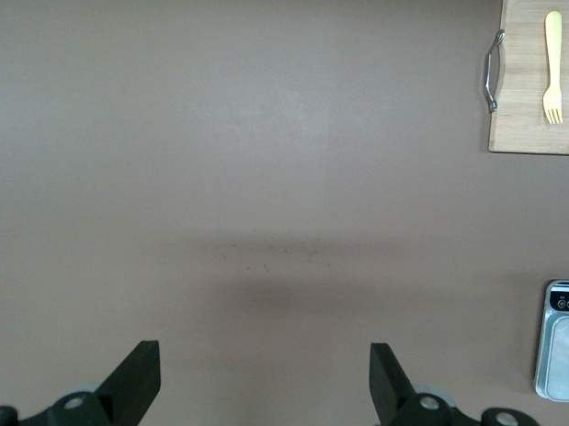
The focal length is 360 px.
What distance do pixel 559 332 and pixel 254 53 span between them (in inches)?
25.48

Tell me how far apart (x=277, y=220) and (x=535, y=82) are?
1.457 feet

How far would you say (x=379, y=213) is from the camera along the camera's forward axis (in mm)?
570

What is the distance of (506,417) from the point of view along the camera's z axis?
3.70 inches

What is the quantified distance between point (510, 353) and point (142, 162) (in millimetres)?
689

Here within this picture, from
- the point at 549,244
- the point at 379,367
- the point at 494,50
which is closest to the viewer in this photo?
the point at 379,367

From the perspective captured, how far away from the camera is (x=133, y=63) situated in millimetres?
553

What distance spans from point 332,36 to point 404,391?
21.11 inches

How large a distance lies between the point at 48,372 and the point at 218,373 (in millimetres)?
302

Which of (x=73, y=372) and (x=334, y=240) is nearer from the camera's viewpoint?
(x=334, y=240)

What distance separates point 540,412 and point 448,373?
0.579ft

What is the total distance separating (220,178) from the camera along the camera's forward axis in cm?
57.1

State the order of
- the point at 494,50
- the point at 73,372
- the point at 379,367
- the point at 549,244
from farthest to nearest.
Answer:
the point at 73,372
the point at 549,244
the point at 494,50
the point at 379,367

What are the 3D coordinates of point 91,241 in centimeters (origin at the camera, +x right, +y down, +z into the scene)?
(-32.1, 4.7, 59.2)

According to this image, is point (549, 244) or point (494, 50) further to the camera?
point (549, 244)

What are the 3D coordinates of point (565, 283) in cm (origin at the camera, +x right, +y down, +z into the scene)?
(44.8, 11.2, 55.6)

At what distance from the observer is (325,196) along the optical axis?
0.57 metres

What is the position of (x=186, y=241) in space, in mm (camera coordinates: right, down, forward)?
(-161, 48, 586)

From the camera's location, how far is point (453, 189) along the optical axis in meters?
0.56

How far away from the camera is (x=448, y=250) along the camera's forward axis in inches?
22.57

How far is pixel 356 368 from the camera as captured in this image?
1.981 ft

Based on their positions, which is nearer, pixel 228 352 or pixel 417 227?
pixel 417 227

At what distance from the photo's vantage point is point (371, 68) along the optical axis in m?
0.54
